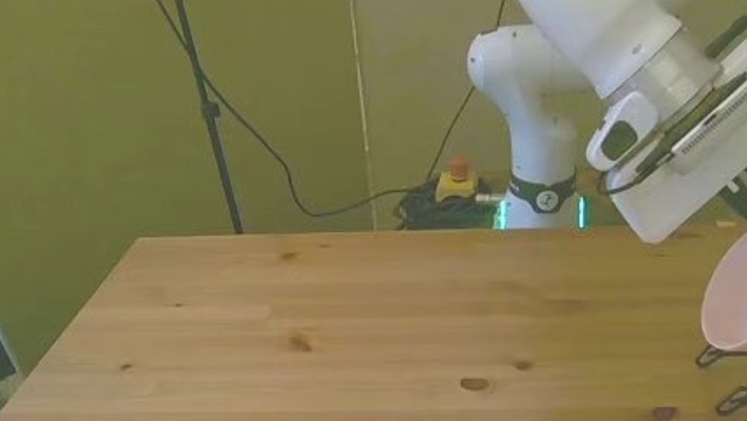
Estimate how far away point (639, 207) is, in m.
0.596
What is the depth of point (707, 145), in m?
0.577
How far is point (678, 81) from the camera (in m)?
0.543
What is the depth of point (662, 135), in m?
0.579
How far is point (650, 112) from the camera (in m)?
0.555
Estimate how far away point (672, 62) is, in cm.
54.1
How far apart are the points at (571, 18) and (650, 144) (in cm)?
12.0
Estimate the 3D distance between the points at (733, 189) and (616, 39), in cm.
16.5
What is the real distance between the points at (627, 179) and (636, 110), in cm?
5.9
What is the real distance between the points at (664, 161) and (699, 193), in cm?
4.0
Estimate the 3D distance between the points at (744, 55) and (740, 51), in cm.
0.4
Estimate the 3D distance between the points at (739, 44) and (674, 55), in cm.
6.9
